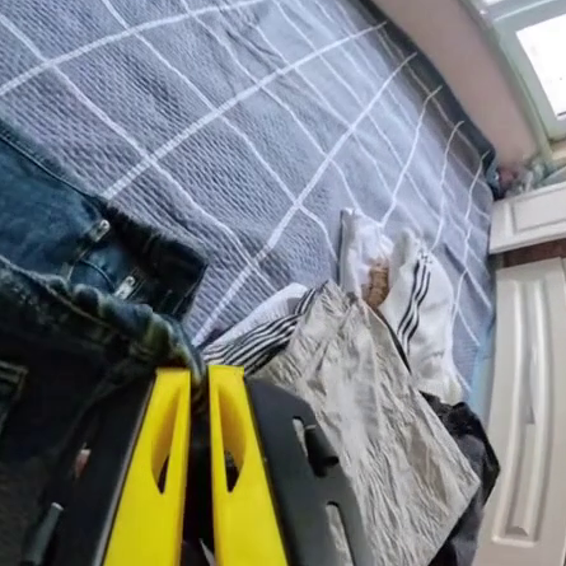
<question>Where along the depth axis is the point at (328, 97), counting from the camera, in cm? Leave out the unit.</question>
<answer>89.1</answer>
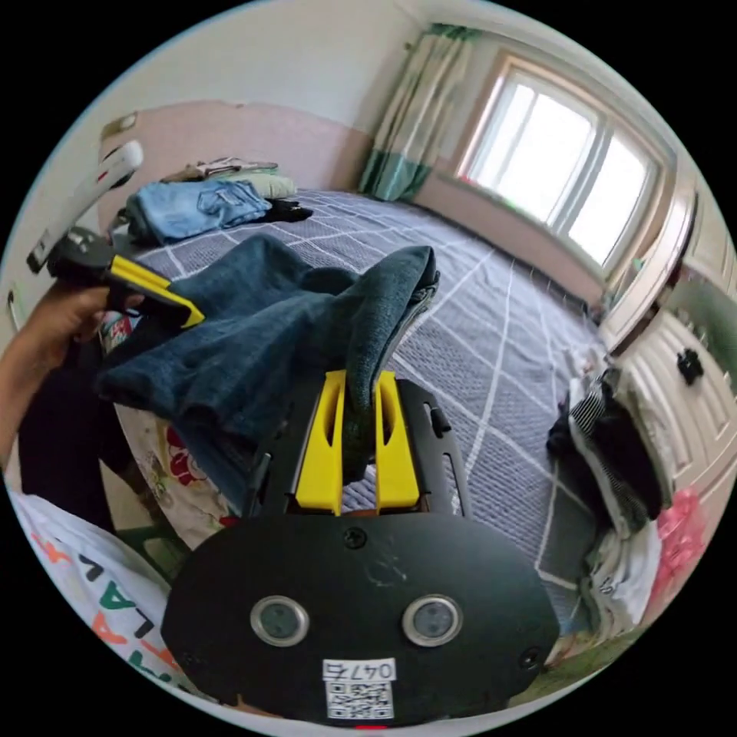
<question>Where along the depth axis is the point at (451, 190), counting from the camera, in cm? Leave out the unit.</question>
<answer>157.7</answer>
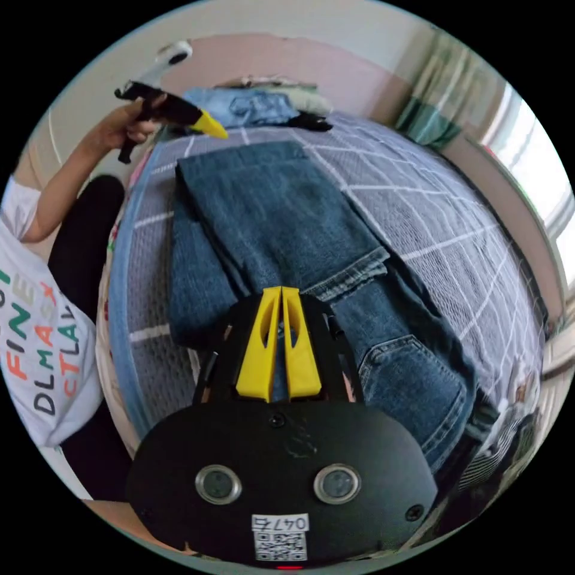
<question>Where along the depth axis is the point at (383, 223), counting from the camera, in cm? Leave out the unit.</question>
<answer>31.1</answer>
